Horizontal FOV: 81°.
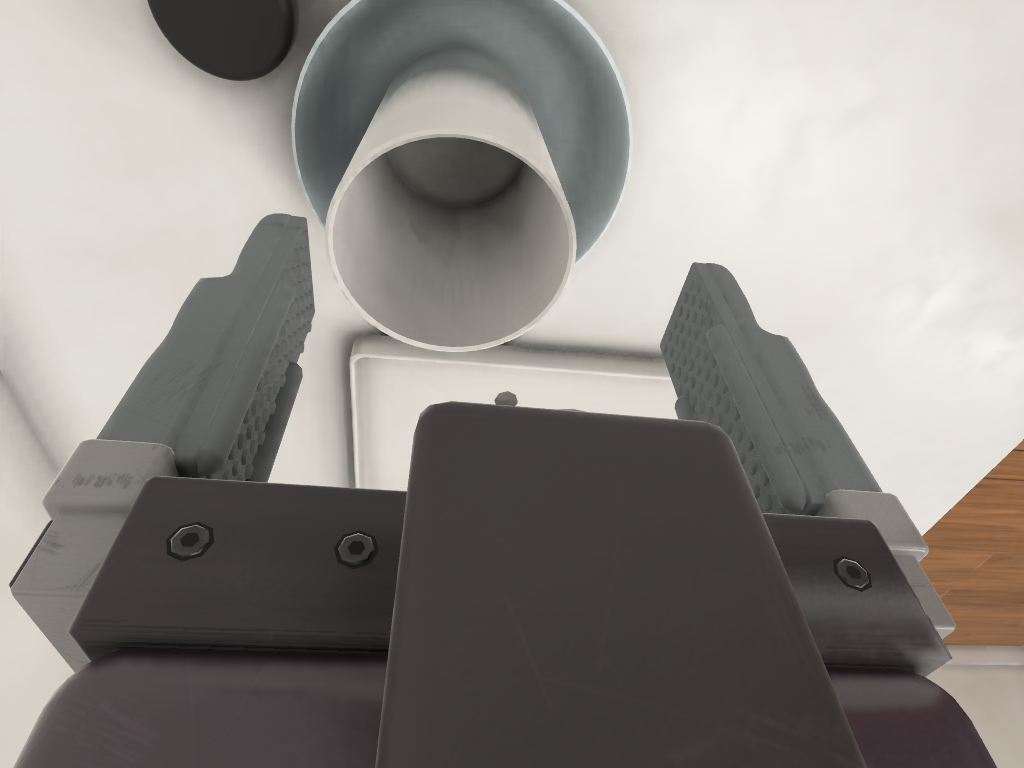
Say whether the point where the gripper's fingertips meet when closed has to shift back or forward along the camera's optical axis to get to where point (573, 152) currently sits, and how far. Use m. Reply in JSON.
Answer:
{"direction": "forward", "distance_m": 0.106}

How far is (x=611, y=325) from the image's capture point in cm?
34.6

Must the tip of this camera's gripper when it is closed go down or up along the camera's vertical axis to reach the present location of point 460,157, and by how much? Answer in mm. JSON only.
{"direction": "up", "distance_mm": 73}

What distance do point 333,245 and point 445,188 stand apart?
0.103 m

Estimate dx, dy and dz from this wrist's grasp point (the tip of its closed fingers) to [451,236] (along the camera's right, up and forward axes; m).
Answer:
(-0.023, 0.038, 0.101)

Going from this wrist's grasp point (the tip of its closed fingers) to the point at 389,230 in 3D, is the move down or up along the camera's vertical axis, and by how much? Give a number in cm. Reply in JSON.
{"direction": "up", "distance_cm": 3.5}

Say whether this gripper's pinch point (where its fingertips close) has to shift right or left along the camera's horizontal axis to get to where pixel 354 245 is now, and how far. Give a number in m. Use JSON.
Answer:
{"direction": "left", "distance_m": 0.050}

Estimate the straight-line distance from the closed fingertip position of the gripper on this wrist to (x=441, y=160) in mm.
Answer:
129

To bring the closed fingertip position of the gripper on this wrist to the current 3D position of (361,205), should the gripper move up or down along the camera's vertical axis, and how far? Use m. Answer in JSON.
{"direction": "up", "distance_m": 0.038}

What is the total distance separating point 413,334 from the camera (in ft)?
0.678

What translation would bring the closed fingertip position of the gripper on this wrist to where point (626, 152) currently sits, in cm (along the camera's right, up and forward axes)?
(4.7, 6.4, 7.6)

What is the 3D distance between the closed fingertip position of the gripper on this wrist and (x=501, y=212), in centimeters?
11.6

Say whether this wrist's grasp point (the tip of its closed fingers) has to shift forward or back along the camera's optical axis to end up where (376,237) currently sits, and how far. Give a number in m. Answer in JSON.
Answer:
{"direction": "forward", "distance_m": 0.066}

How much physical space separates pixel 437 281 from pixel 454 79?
2.78 inches

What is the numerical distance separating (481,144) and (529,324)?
0.100 m

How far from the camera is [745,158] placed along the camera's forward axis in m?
0.283

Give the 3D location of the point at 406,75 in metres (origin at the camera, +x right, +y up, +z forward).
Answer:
(-0.039, 0.114, 0.221)

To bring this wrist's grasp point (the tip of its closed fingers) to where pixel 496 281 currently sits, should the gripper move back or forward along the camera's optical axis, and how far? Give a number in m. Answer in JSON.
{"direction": "forward", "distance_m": 0.073}

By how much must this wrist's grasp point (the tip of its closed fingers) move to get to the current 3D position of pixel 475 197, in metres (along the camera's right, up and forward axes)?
(-0.013, 0.059, 0.116)

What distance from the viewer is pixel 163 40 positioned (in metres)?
0.238
